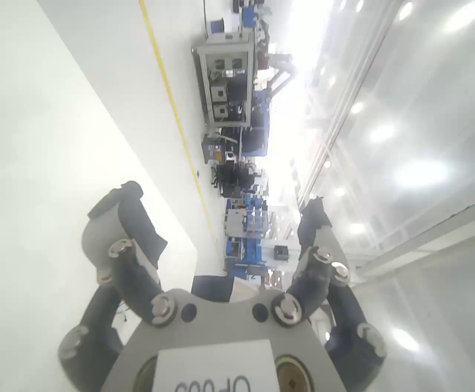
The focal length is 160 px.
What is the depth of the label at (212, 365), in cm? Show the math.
True span ≈ 3.4 cm
Edge pixels: (156, 365), (275, 365)
Span in pixels = 275 − 156 = 119 px
Distance = focal length × true span ÷ span in pixels = 160 × 3.4 ÷ 119 = 4.6 cm
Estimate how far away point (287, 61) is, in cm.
286.6
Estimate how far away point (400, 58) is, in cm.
349.3
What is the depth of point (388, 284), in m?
4.11
